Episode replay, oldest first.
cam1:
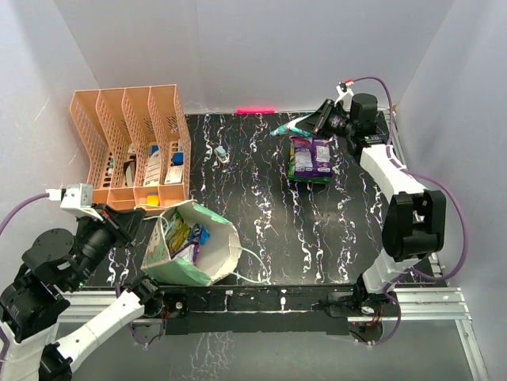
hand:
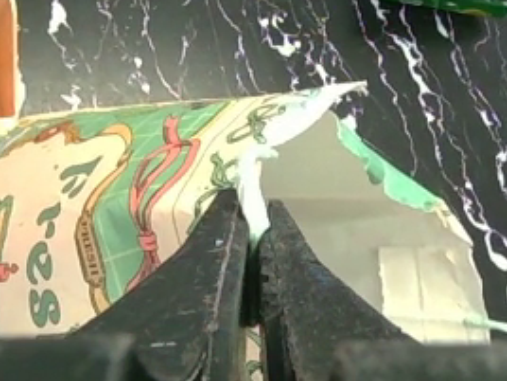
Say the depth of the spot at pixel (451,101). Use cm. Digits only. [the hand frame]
67.4

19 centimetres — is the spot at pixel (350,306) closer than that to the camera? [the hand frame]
yes

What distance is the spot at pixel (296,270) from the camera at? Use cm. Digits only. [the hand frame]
10.3

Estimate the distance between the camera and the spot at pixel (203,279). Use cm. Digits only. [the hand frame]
9.9

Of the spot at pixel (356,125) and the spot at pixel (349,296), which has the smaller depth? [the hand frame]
spot at pixel (349,296)

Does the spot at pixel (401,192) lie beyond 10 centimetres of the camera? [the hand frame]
yes

